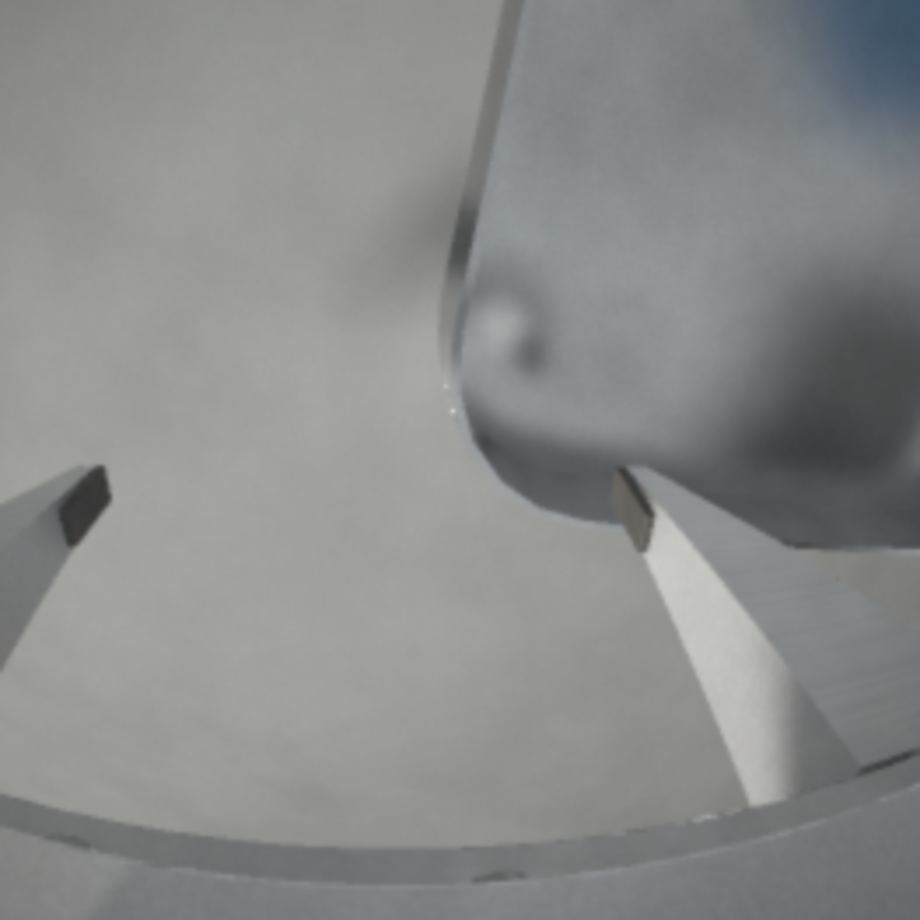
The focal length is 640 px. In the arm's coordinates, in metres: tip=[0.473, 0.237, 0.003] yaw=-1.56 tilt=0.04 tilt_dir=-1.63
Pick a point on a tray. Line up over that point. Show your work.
Tray: at (781, 134)
Spot straight below the gripper: (358, 410)
Gap right in the image ≈ 0.109 m
Gap up in the image ≈ 0.074 m
Image right, in the arm's axes = (cos(yaw), sin(yaw)) = (cos(-1.56), sin(-1.56)) = (0.011, -1.000)
Image up, in the arm's axes = (-sin(yaw), cos(yaw)) = (1.000, 0.011)
Move = gap right * image right + gap up * image up = 0.109 * (0.011, -1.000) + 0.074 * (1.000, 0.011) = (0.075, -0.108) m
Target = tip + move = (0.473, 0.237) + (0.075, -0.108) = (0.548, 0.129) m
Length of the move = sqrt(0.075^2 + (-0.108)^2) = 0.131 m
Lined up before the move (within 0.02 m)? 0.131 >= 0.02, so no
